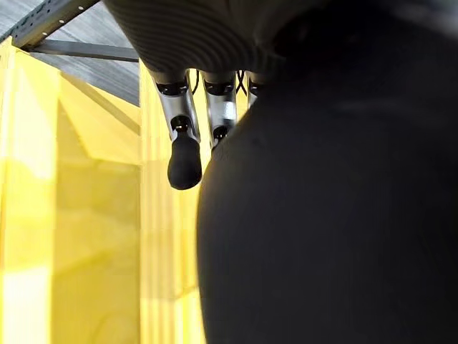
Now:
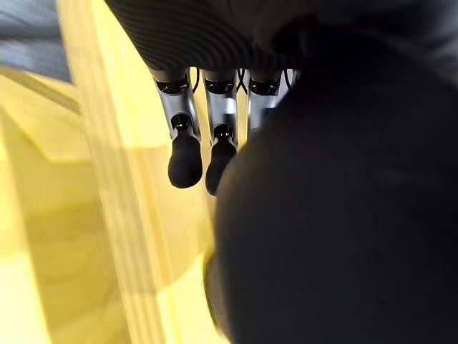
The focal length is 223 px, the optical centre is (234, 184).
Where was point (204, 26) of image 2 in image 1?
on the gripper
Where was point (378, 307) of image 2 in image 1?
on the gripper
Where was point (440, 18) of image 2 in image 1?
out of view
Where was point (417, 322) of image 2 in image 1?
on the gripper
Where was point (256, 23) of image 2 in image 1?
on the gripper
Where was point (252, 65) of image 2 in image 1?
on the gripper
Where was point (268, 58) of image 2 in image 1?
on the gripper
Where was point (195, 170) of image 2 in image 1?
on the gripper
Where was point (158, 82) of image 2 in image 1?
on the gripper
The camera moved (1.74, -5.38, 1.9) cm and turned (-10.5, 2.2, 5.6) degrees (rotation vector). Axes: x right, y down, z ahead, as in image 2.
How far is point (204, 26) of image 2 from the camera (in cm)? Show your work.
In image 1: it moves with the camera, so can't triangulate
Estimated depth: about 6.2 cm
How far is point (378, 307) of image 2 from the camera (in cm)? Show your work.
In image 1: it moves with the camera, so can't triangulate
Estimated depth: about 4.6 cm
